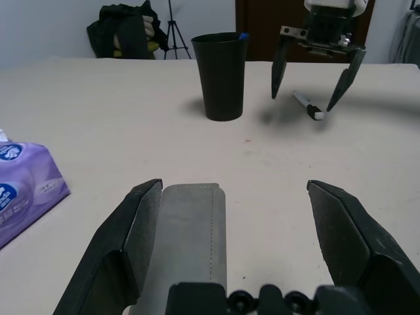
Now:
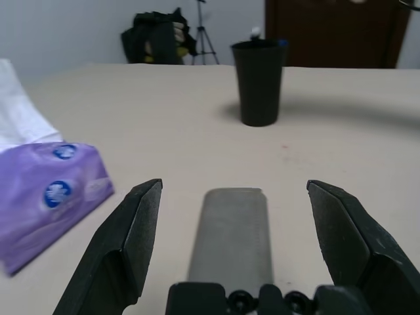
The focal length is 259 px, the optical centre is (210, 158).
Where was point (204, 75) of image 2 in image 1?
[171, 70]
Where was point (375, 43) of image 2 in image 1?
hidden
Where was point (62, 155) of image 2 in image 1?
[6, 155]
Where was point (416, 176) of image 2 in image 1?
[369, 166]
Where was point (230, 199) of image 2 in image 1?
[187, 196]
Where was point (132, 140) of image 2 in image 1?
[92, 138]
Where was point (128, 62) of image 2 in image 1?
[95, 56]
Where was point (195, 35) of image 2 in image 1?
[166, 29]
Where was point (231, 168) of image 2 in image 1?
[194, 164]
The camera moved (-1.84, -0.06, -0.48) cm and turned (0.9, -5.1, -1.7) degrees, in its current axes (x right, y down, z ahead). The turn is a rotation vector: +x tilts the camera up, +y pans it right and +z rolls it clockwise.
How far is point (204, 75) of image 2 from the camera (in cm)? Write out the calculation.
Match in image 1: (171, 70)
Lens distortion: small
Without the rotation = (171, 70) rotated by (-0.9, 5.1, 1.7) degrees = (197, 75)
Shift in x = 197 − 204 = -7 px, too small to triangulate
Estimated depth ≈ 69.2 cm
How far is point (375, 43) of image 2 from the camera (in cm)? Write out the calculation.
Match in image 1: hidden, so can't triangulate
Estimated depth ≈ 183.2 cm
